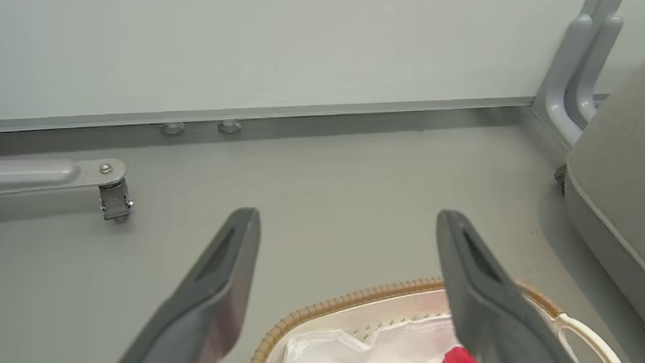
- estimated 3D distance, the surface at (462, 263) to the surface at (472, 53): 69.8 cm.
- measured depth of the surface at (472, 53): 71.2 cm.
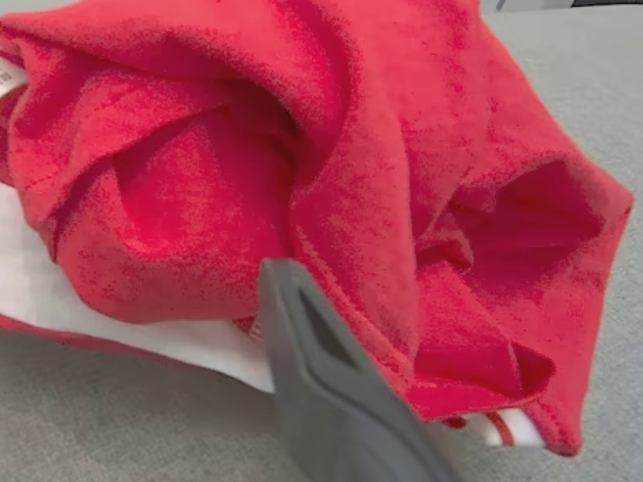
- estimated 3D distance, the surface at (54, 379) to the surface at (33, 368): 0.9 cm.
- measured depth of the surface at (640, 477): 26.7 cm.
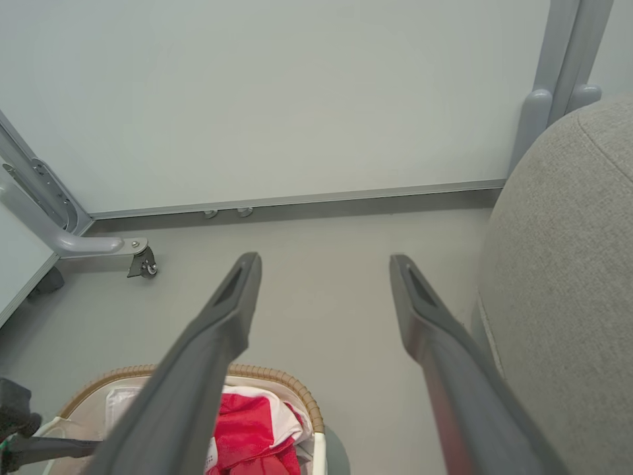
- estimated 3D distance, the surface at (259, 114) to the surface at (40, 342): 61.3 cm.
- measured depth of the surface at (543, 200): 24.4 cm.
